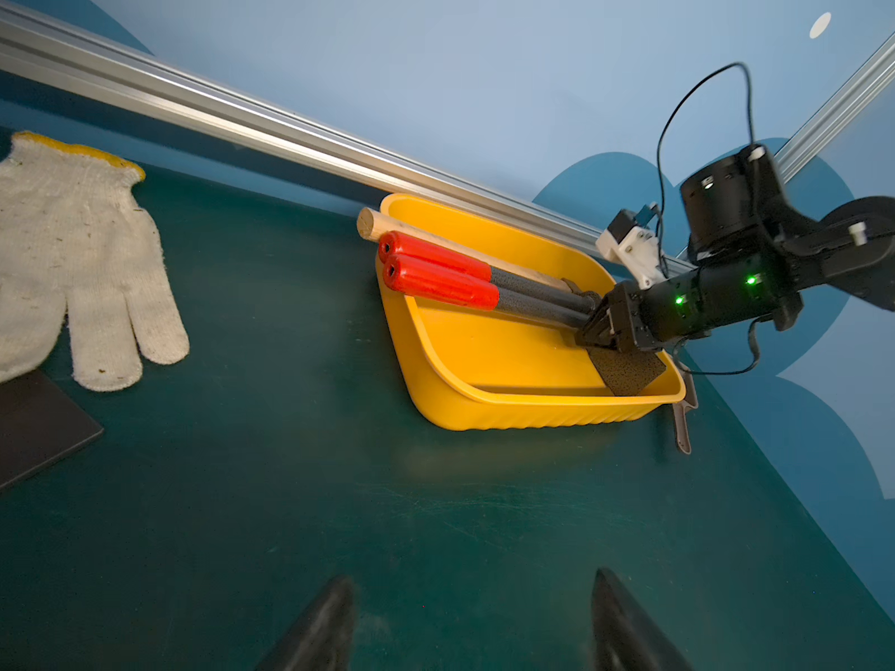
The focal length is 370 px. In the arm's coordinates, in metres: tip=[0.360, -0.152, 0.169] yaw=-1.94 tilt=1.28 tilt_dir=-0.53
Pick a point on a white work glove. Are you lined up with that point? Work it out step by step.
White work glove: at (52, 262)
Spot straight below the gripper: (330, 667)
Error right in the image ≈ -0.222 m
Error up in the image ≈ 0.180 m
Image right, in the arm's axes = (cos(yaw), sin(yaw)) = (cos(-1.94), sin(-1.94)) = (-0.361, -0.933)
Image up, in the arm's axes = (-sin(yaw), cos(yaw)) = (0.933, -0.361)
Move = error right × image right + error up × image up = -0.222 × (-0.361, -0.933) + 0.180 × (0.933, -0.361) = (0.248, 0.142) m
Target = tip + move = (0.360, -0.152) + (0.248, 0.142) = (0.608, -0.010) m
Length of the move = √(0.248² + 0.142²) = 0.286 m
Lined up (within 0.02 m)? 0.286 ≥ 0.02, so no
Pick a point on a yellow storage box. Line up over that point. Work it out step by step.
Yellow storage box: at (523, 412)
Spot straight below the gripper: (330, 667)
Error right in the image ≈ 0.104 m
Error up in the image ≈ 0.155 m
Image right, in the arm's axes = (cos(yaw), sin(yaw)) = (cos(-1.94), sin(-1.94)) = (-0.361, -0.933)
Image up, in the arm's axes = (-sin(yaw), cos(yaw)) = (0.933, -0.361)
Move = error right × image right + error up × image up = 0.104 × (-0.361, -0.933) + 0.155 × (0.933, -0.361) = (0.107, -0.153) m
Target = tip + move = (0.360, -0.152) + (0.107, -0.153) = (0.467, -0.305) m
Length of the move = √(0.107² + (-0.153)²) = 0.187 m
Lined up before moving (within 0.02 m)? 0.187 ≥ 0.02, so no
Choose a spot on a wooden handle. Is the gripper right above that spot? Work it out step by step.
Wooden handle: at (370, 223)
Spot straight below the gripper: (330, 667)
Error right in the image ≈ -0.052 m, after correcting for the viewing angle (in raw pixels, the point is right of the landing spot)
Error up in the image ≈ 0.234 m
Image right, in the arm's axes = (cos(yaw), sin(yaw)) = (cos(-1.94), sin(-1.94)) = (-0.361, -0.933)
Image up, in the arm's axes = (-sin(yaw), cos(yaw)) = (0.933, -0.361)
Move = error right × image right + error up × image up = -0.052 × (-0.361, -0.933) + 0.234 × (0.933, -0.361) = (0.237, -0.036) m
Target = tip + move = (0.360, -0.152) + (0.237, -0.036) = (0.597, -0.188) m
Length of the move = √(0.237² + (-0.036)²) = 0.240 m
Lined up (within 0.02 m)? 0.240 ≥ 0.02, so no
